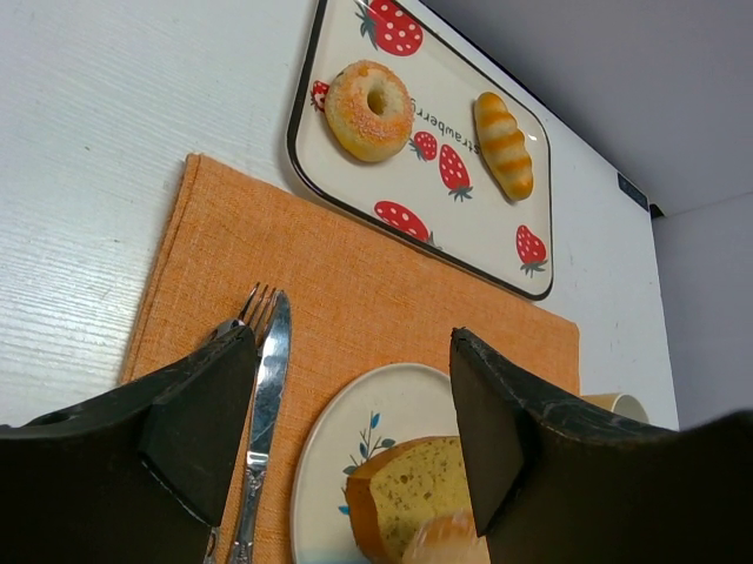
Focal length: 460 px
Tell me how far the end effector's fingertips are from the small orange bread roll at (438, 538). Reply in plain English.
Answer:
Around 17.5 cm, I'd say.
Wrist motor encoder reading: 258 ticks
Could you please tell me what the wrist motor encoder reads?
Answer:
258 ticks
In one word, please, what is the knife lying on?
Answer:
Placemat
how far do the fingers have to go forward to get to the cake slice at (406, 488)
Reply in plain English.
Answer:
The cake slice at (406, 488): 1.4 cm.
Give me the range from the camera to the fork at (253, 311). Reply in plain English.
Answer:
Looks like 31.1 cm.
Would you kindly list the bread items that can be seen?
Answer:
Ring-shaped bread, striped roll, bread slice
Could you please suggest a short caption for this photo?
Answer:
Gripper above a table set with bread
